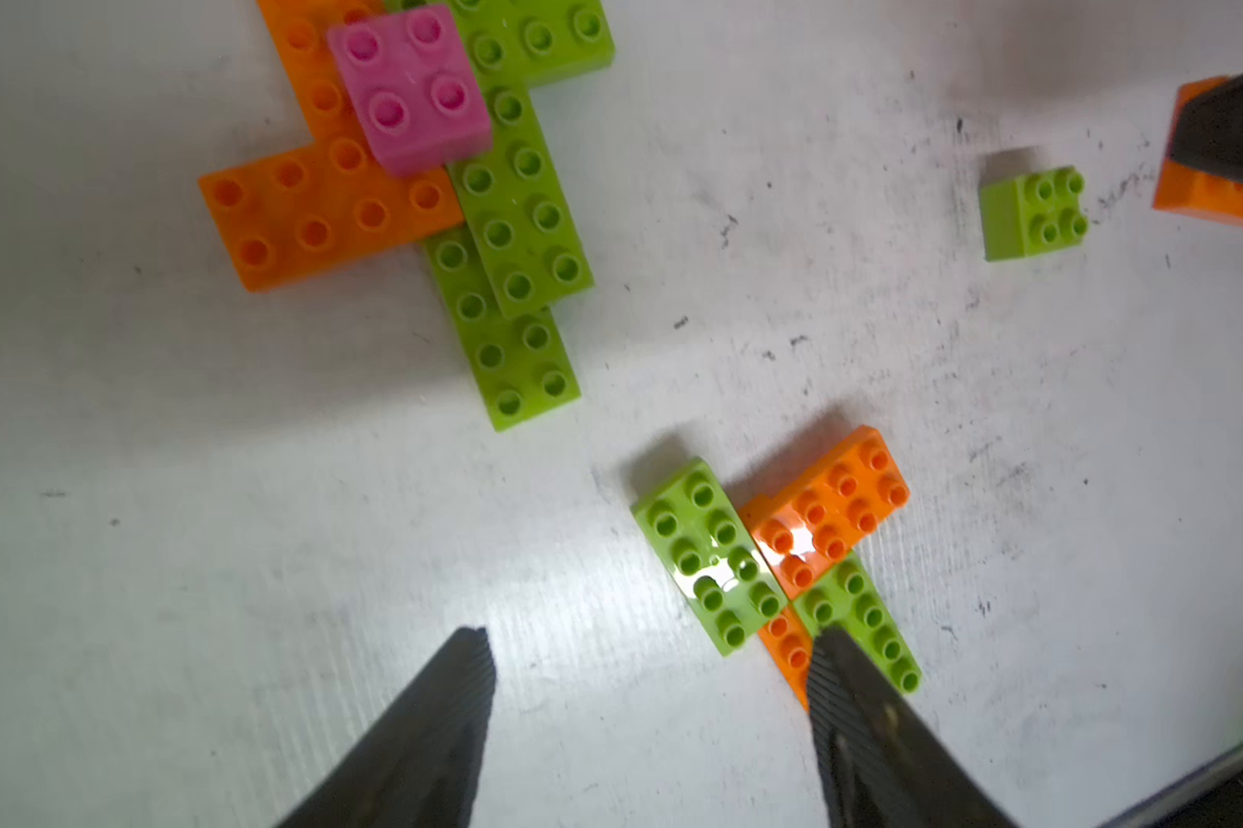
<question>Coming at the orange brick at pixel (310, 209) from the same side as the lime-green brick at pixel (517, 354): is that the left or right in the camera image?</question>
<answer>right</answer>
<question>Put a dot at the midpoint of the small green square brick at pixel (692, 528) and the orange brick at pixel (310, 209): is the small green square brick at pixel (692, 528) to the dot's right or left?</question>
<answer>right</answer>
